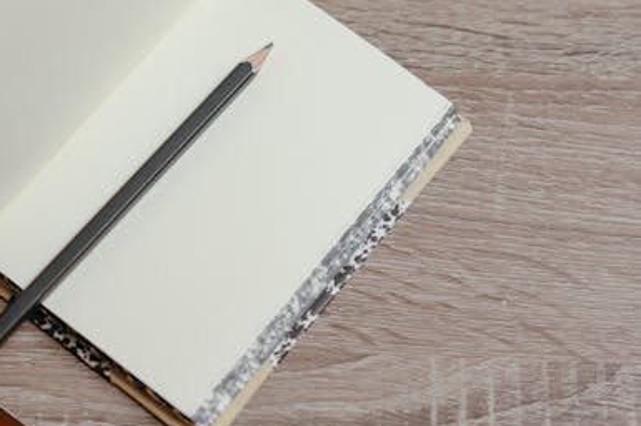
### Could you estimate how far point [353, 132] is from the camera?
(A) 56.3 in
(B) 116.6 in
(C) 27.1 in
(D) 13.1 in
C

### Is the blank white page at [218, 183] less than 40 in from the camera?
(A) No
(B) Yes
B

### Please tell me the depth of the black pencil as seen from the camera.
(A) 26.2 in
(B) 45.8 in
A

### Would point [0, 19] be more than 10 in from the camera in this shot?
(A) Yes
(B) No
A

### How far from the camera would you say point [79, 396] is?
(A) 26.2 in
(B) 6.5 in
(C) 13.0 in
A

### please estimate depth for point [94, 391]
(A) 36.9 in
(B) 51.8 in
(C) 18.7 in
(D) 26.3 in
D

